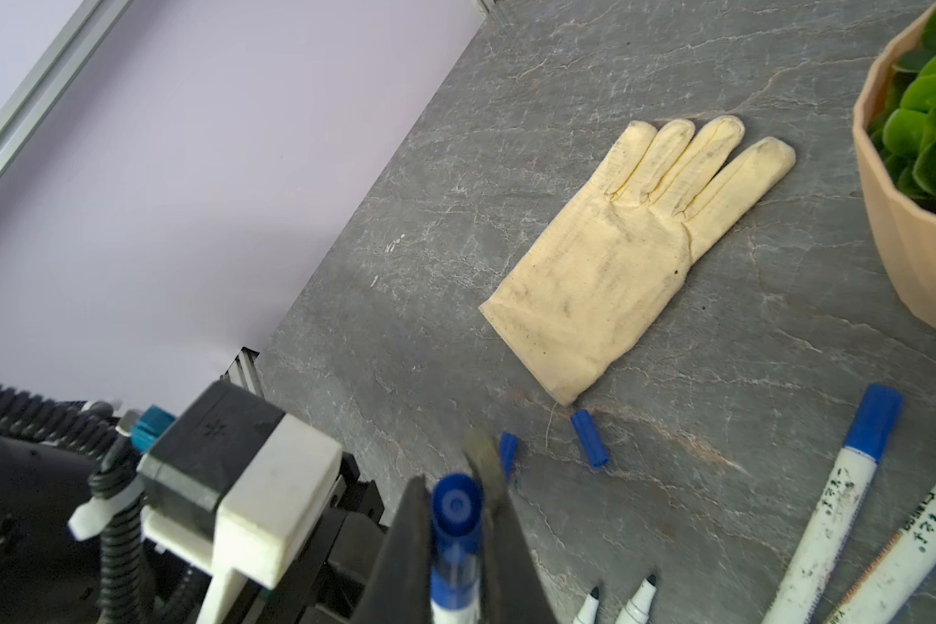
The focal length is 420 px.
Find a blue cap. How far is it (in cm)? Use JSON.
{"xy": [876, 414], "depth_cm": 20.8}
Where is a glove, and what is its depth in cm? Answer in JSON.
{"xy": [599, 275], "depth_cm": 34.3}
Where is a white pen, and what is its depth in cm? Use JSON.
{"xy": [636, 613], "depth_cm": 23.1}
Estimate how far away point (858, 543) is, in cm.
20.1
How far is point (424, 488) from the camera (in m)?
0.087
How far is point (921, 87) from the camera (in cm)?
16.4
